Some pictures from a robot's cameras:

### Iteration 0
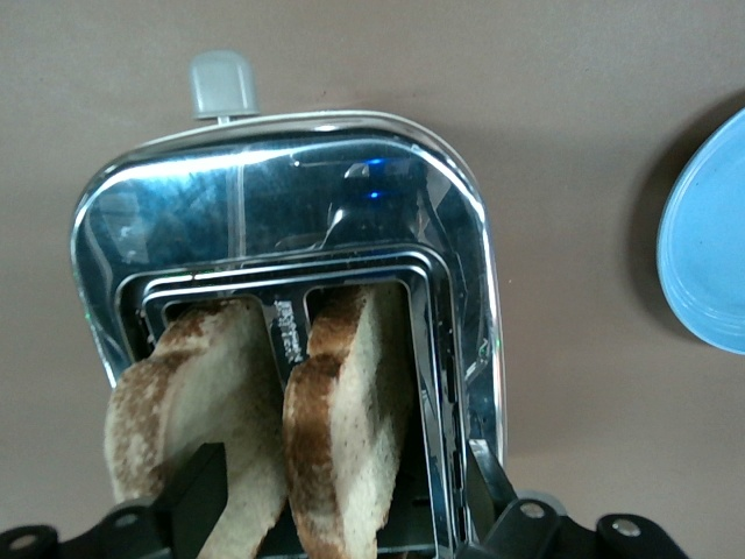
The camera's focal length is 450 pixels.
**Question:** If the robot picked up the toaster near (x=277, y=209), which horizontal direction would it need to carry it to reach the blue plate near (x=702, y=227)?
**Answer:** right

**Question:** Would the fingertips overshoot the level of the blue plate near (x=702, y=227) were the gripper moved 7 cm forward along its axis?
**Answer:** nope


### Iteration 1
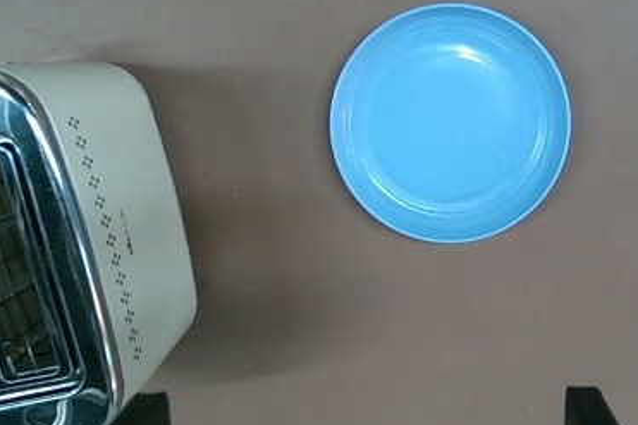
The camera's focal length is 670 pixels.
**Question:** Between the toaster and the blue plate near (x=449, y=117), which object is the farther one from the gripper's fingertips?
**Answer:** the blue plate

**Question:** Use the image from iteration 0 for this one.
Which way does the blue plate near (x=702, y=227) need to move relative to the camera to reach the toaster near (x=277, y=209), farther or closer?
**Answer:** closer

